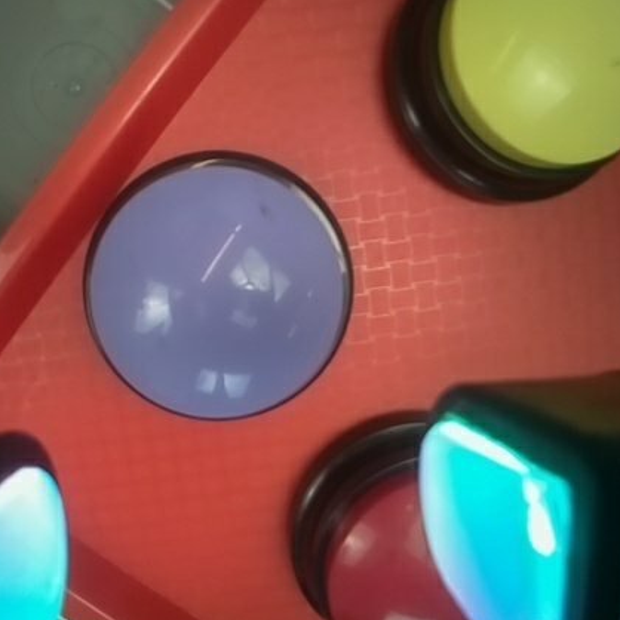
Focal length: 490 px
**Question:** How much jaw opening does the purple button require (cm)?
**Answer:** Close to 7.3 cm.

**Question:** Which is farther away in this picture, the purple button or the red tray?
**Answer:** That would be the red tray.

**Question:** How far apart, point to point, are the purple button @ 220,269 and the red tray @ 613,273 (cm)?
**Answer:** 14.4 cm

